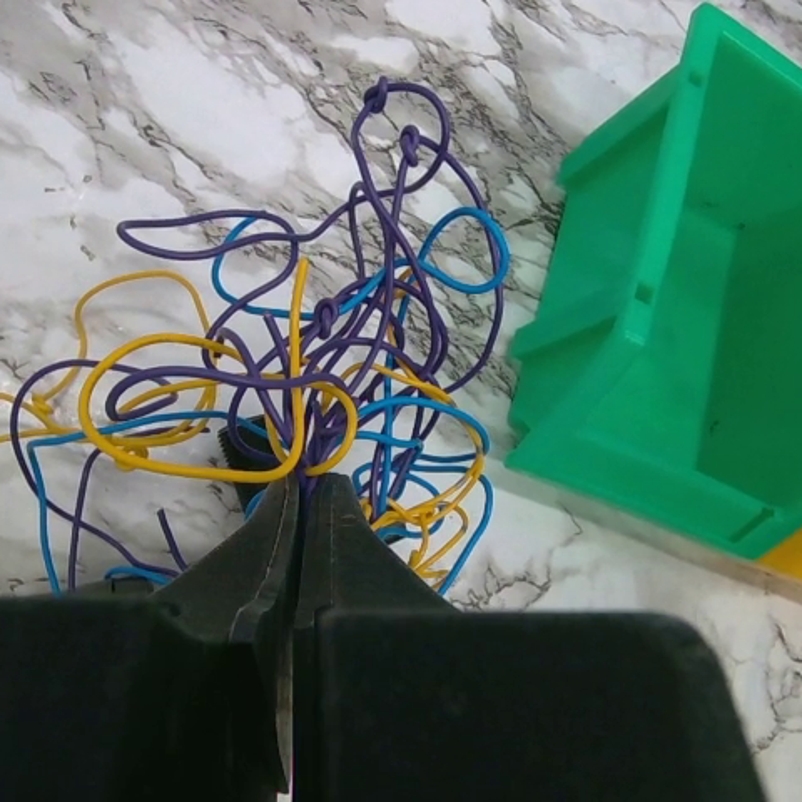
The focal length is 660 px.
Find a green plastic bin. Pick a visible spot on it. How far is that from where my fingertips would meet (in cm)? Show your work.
Where the fingertips would meet: pixel (315, 491), depth: about 14.9 cm
Green plastic bin: pixel (694, 355), depth: about 31.2 cm
Forward = object depth - fingertip depth = 31.2 - 14.9 = 16.3 cm
Right of the fingertips: about 17.4 cm
Down from the fingertips: about -4.5 cm
Straight-line distance = sqrt(forward^2 + right^2 + down^2) = sqrt(16.3^2 + 17.4^2 + (-4.5)^2) = 24.3 cm
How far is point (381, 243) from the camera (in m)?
0.272
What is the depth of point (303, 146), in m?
0.267
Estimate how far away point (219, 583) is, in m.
0.084
